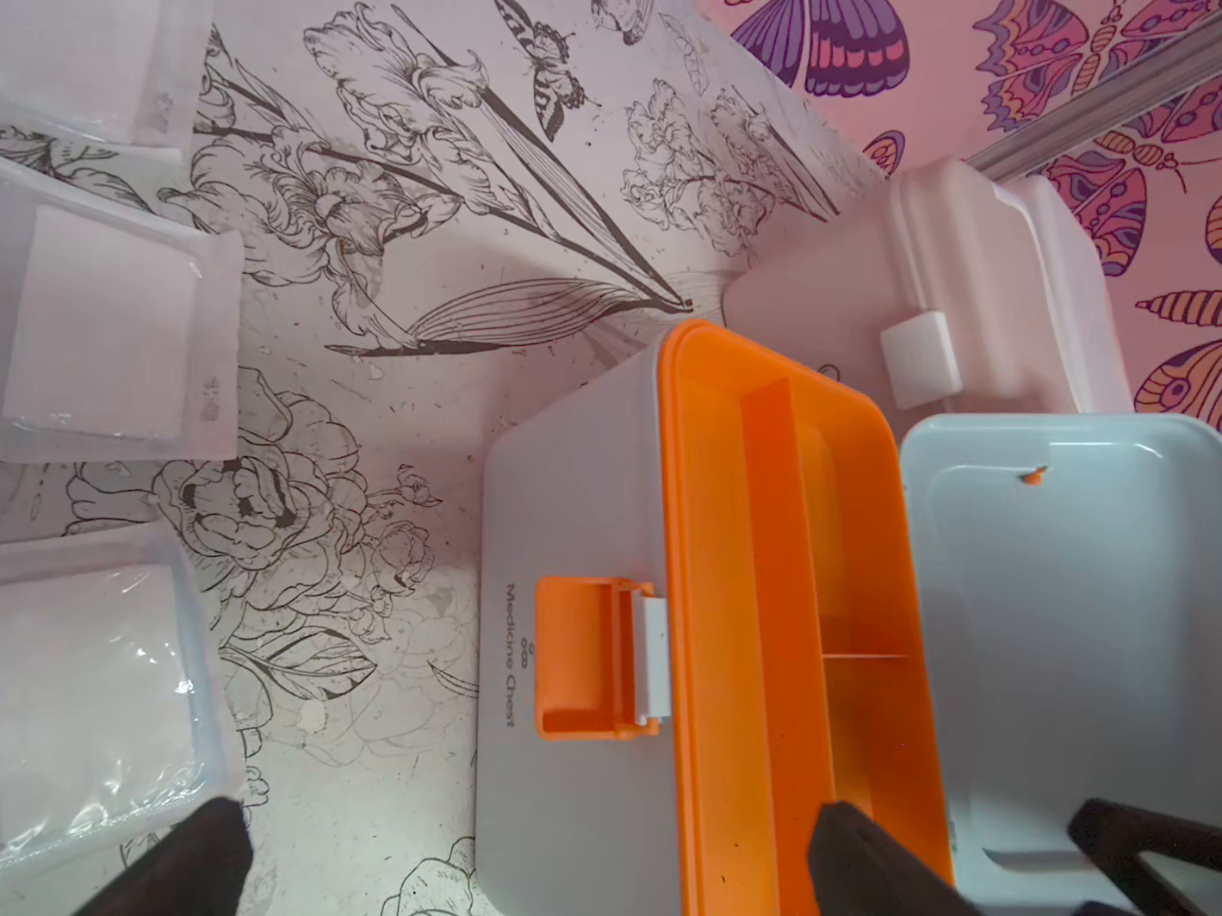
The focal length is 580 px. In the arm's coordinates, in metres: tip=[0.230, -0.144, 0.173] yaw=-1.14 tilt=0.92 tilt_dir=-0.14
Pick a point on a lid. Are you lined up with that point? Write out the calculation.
Lid: at (1155, 626)
Where the gripper would land if it went straight down: (290, 742)
Error right in the picture ≈ 0.349 m
Error up in the picture ≈ 0.044 m
Picture right, in the arm's axes = (cos(yaw), sin(yaw)) = (cos(-1.14), sin(-1.14)) = (0.418, -0.909)
Picture up, in the arm's axes = (-sin(yaw), cos(yaw)) = (0.909, 0.418)
Move = error right * picture right + error up * picture up = 0.349 * (0.418, -0.909) + 0.044 * (0.909, 0.418) = (0.186, -0.299) m
Goal = tip + move = (0.230, -0.144) + (0.186, -0.299) = (0.416, -0.443) m
Length of the move = sqrt(0.186^2 + (-0.299)^2) = 0.352 m
Lined up (within 0.02 m)? 0.352 >= 0.02, so no
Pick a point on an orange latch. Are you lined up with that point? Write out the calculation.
Orange latch: at (586, 608)
Where the gripper would land if it went straight down: (290, 742)
Error right in the picture ≈ 0.055 m
Error up in the picture ≈ 0.042 m
Picture right, in the arm's axes = (cos(yaw), sin(yaw)) = (cos(-1.14), sin(-1.14)) = (0.418, -0.909)
Picture up, in the arm's axes = (-sin(yaw), cos(yaw)) = (0.909, 0.418)
Move = error right * picture right + error up * picture up = 0.055 * (0.418, -0.909) + 0.042 * (0.909, 0.418) = (0.061, -0.032) m
Goal = tip + move = (0.230, -0.144) + (0.061, -0.032) = (0.291, -0.176) m
Length of the move = sqrt(0.061^2 + (-0.032)^2) = 0.069 m
Lined up (within 0.02 m)? 0.069 >= 0.02, so no
